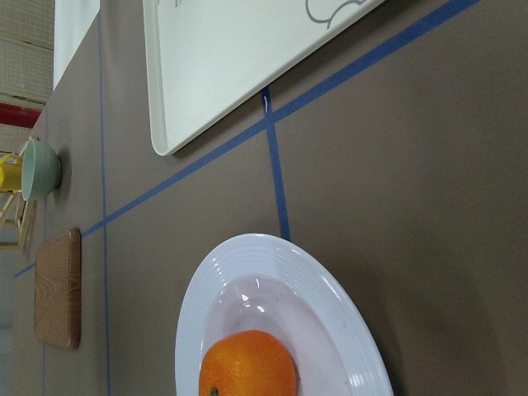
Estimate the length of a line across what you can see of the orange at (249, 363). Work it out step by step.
True span ~ 6.3 cm
Edge pixels: (202, 363), (294, 363)
Span in pixels = 294 - 202 = 92 px
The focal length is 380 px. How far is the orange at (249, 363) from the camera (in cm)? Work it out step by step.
Depth = focal length * true span / span in pixels = 380 * 6.3 / 92 = 26.0 cm
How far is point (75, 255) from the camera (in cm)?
69.0
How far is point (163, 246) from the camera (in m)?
0.456
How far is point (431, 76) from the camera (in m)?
0.220
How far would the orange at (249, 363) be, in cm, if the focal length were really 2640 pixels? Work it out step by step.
Depth = focal length * true span / span in pixels = 2640 * 6.3 / 92 = 180.8 cm
